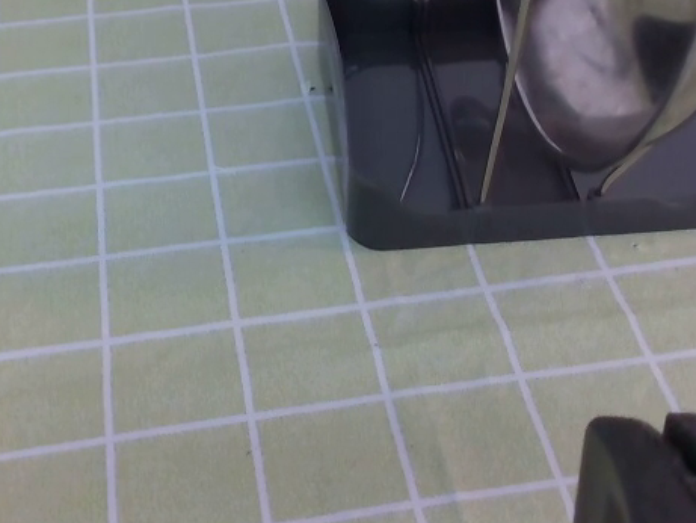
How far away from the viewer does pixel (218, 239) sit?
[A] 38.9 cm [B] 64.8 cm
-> [A] 38.9 cm
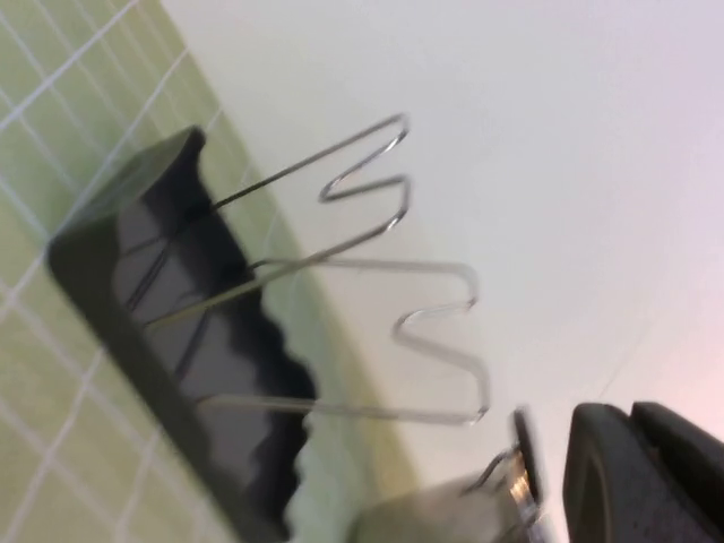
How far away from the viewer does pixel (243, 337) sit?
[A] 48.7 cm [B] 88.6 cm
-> [A] 48.7 cm
